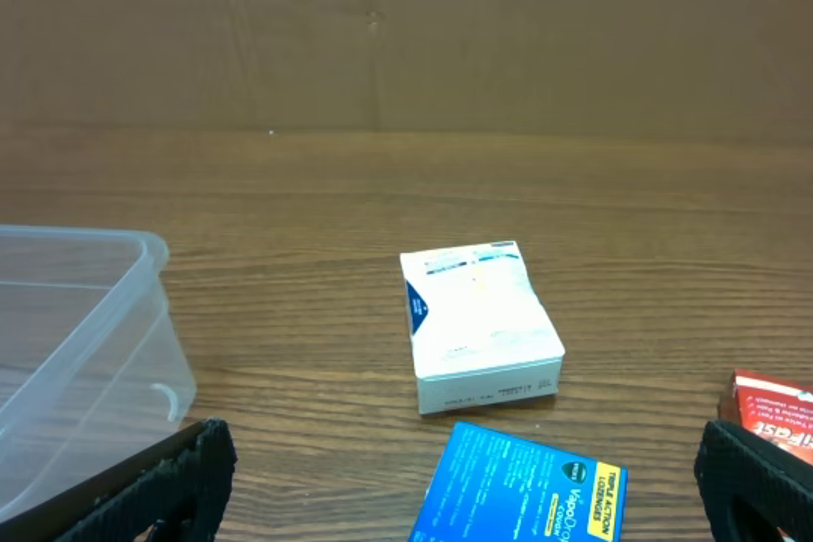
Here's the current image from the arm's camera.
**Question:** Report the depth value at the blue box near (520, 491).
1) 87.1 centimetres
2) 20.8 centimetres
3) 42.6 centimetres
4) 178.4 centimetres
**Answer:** 2

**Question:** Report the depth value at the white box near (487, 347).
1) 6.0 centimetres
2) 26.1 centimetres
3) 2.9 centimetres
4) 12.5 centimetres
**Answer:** 2

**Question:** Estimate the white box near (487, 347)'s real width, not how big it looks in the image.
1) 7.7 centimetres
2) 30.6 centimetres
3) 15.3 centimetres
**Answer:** 1

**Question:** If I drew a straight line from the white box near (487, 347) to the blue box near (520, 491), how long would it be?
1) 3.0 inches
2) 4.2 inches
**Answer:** 1

